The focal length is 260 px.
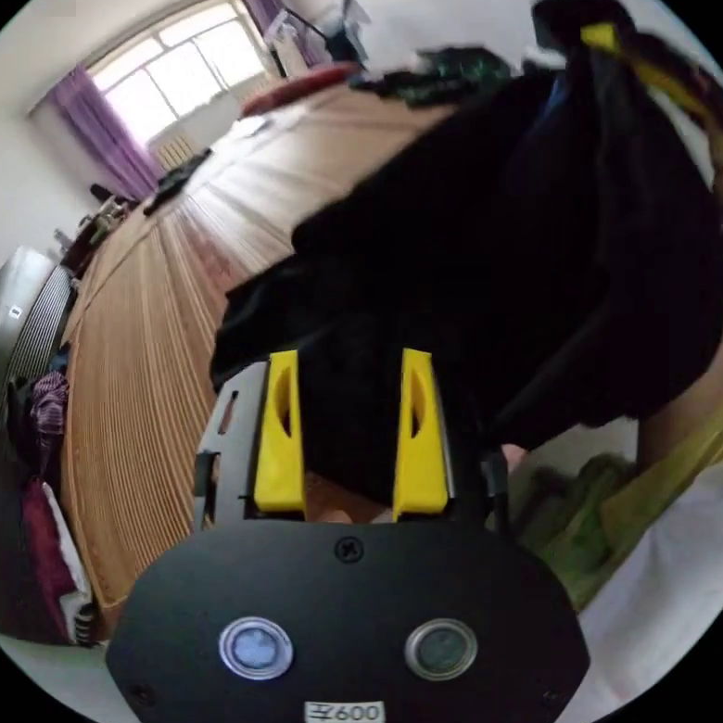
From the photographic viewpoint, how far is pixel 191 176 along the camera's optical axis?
1.098 metres

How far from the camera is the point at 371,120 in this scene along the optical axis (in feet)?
2.283

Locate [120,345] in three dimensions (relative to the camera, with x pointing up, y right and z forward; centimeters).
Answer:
(3.9, -68.1, 54.7)

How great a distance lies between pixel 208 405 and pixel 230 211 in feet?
1.991

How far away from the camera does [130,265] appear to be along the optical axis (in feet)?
2.577

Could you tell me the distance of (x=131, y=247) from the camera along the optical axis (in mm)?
900

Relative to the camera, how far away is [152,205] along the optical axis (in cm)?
103.3

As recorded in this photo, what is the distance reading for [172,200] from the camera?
981 mm

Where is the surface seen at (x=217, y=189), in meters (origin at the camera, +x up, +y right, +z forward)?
(0.673, -0.560, 0.793)

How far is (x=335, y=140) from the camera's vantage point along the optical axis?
0.678 meters

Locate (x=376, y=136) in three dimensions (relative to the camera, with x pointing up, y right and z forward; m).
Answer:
(0.672, 0.056, 0.611)

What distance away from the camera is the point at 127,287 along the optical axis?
2.273 ft

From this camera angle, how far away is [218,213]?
671 millimetres
